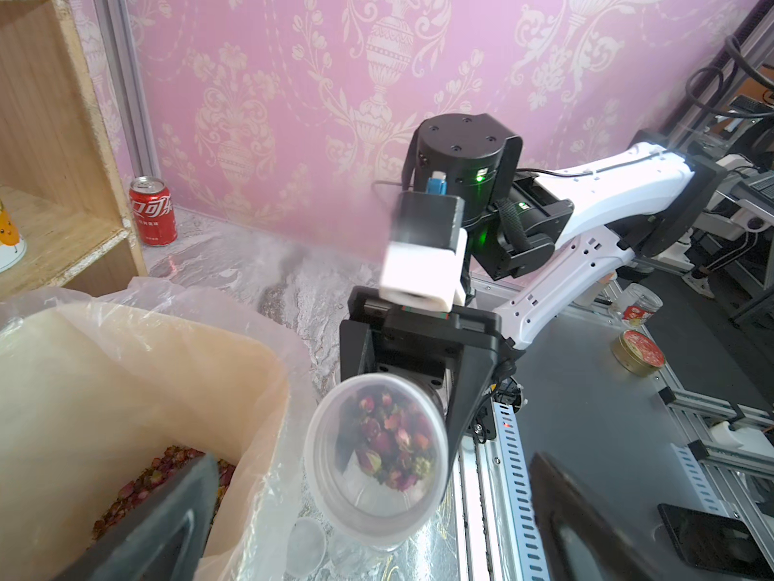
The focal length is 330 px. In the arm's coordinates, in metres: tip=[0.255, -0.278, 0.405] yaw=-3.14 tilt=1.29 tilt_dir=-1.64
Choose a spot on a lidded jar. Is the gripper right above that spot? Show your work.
Lidded jar: at (375, 447)
Going straight down, the gripper lands at: (348, 508)
Offset right in the picture: about 0.008 m
Offset up in the picture: about 0.018 m
Picture right, in the arm's axes = (cos(yaw), sin(yaw)) = (cos(-3.14), sin(-3.14)) = (-1.000, -0.002)
Picture up, in the arm's axes = (-sin(yaw), cos(yaw)) = (0.002, -1.000)
Move = offset right * picture right + offset up * picture up = 0.008 * (-1.000, -0.002) + 0.018 * (0.002, -1.000) = (-0.008, -0.018) m
Target = tip + move = (0.255, -0.278) + (-0.008, -0.018) = (0.247, -0.296) m
Length of the move = sqrt((-0.008)^2 + (-0.018)^2) = 0.01970 m
Lined up (within 0.02 m)? 0.01970 < 0.02, so yes
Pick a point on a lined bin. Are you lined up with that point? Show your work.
Lined bin: at (264, 362)
Going straight down, the gripper lands at: (348, 508)
Offset right in the picture: about -0.056 m
Offset up in the picture: about 0.117 m
Picture right, in the arm's axes = (cos(yaw), sin(yaw)) = (cos(-3.14), sin(-3.14)) = (-1.000, -0.002)
Picture up, in the arm's axes = (-sin(yaw), cos(yaw)) = (0.002, -1.000)
Move = offset right * picture right + offset up * picture up = -0.056 * (-1.000, -0.002) + 0.117 * (0.002, -1.000) = (0.056, -0.117) m
Target = tip + move = (0.255, -0.278) + (0.056, -0.117) = (0.311, -0.395) m
Length of the move = sqrt(0.056^2 + (-0.117)^2) = 0.130 m
Lined up (within 0.02 m)? 0.130 >= 0.02, so no
